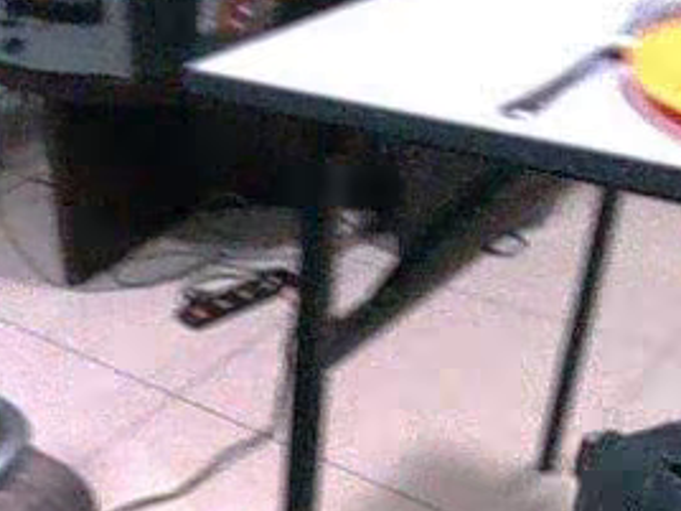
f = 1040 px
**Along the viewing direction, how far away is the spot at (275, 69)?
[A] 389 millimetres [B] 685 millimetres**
[B] 685 millimetres

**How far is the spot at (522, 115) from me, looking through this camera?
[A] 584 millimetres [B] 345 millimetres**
[A] 584 millimetres

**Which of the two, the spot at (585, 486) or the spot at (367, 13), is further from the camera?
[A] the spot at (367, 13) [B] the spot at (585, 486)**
[A] the spot at (367, 13)

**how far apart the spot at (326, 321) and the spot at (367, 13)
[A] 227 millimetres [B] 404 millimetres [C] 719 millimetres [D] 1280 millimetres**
[A] 227 millimetres

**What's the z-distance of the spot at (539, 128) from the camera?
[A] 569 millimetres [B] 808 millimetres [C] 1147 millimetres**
[A] 569 millimetres

